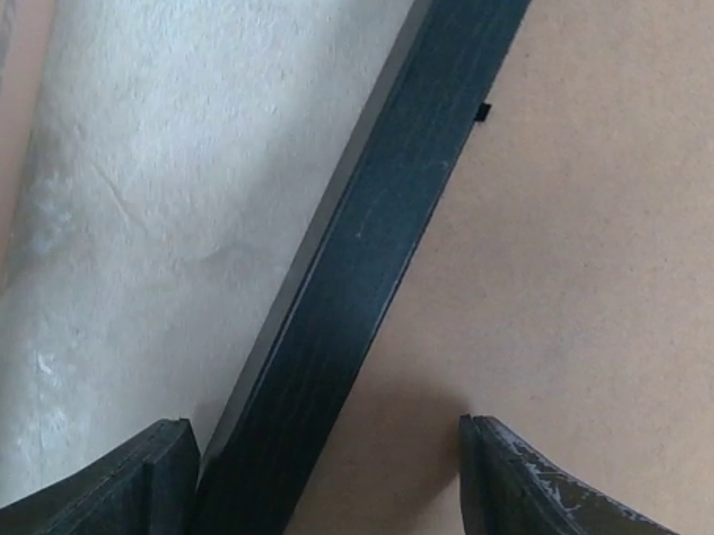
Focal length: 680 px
For this image, determine the depth of the black bar @ [466, 14]. Give it in cm. Roughly is fine. Answer in a sentence.
Answer:
By my estimate, the black bar @ [466, 14] is 13 cm from the camera.
Does the direction the gripper faces take it within 3.3 cm of the black bar @ [466, 14]? Reply YES or NO.
Answer:
NO
